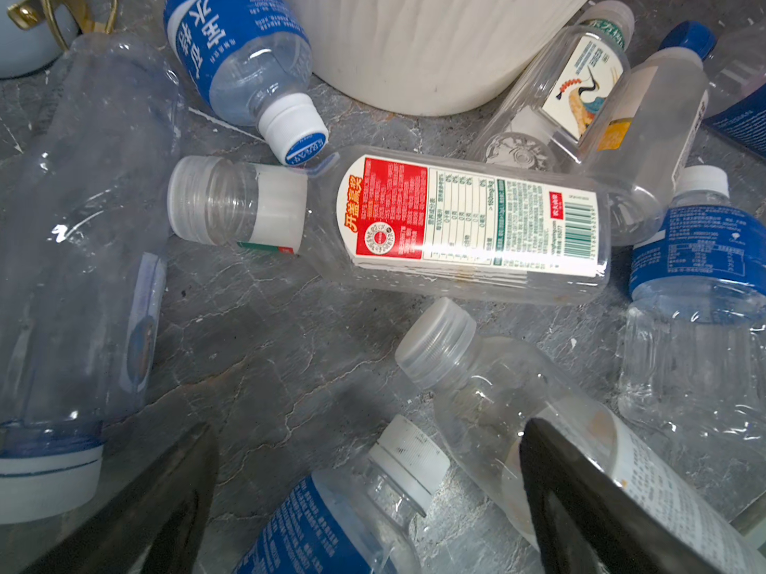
<question>How big a vertical shift, in the gripper's own frame, aims the gripper at the ribbed white cap seen at x=411, y=460? No need to be exact.</question>
<answer>0.05 m down</answer>
<question>Does the robot need to move its hand up or down, as its camera sees things, to point at the blue-labelled bottle seen at x=238, y=42?</question>
<answer>up</answer>
<question>Estimate how far the blue-labelled bottle seen at x=238, y=42 sits to the left or right of the gripper tips. No need to be exact.</question>
<answer>0.06 m left</answer>
<question>Report the distance the ribbed white cap seen at x=411, y=460 lies ahead of the fingertips along the gripper's heading. No need to be exact.</question>
<answer>0.03 m</answer>
